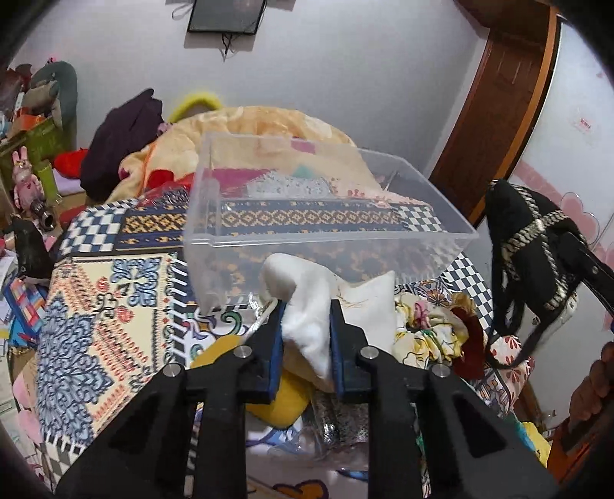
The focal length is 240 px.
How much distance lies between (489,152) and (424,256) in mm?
2049

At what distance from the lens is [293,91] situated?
50.23 inches

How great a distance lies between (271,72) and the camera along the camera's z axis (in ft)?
3.737

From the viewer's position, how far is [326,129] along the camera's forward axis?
2.598 ft

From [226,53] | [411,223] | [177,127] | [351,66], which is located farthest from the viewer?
[351,66]

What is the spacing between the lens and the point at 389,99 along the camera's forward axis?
1.483 meters

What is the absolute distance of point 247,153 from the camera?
0.776 feet

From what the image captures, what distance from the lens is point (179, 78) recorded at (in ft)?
3.148

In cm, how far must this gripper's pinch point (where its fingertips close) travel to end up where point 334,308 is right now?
2.8

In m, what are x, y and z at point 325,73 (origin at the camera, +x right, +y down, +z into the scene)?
(0.116, -1.136, 1.234)

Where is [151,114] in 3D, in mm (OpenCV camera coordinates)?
(-532, -454, 580)

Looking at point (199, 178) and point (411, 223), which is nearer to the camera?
point (199, 178)

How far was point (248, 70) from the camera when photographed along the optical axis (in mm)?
1088

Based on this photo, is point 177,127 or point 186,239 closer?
point 186,239

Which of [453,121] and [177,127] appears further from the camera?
[453,121]

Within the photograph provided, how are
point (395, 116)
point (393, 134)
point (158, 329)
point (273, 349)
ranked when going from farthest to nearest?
1. point (393, 134)
2. point (395, 116)
3. point (158, 329)
4. point (273, 349)

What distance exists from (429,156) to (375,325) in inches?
97.13

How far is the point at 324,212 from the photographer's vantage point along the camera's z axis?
11.07 inches

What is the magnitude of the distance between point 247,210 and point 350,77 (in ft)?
5.162

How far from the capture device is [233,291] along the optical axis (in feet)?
0.496

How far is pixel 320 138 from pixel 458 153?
176.4 centimetres

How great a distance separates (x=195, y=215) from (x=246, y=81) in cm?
145.6

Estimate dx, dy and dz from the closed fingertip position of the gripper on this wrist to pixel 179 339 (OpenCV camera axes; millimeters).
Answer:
(-89, 29, 9)

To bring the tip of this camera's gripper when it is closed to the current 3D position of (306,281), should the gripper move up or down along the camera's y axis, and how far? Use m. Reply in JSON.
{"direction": "up", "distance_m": 0.019}

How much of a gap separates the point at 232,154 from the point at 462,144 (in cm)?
226.5

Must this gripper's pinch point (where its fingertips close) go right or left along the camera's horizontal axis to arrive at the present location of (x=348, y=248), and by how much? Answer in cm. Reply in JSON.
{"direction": "right", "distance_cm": 2.6}

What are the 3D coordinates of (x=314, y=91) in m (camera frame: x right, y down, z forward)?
(0.046, -1.033, 1.319)
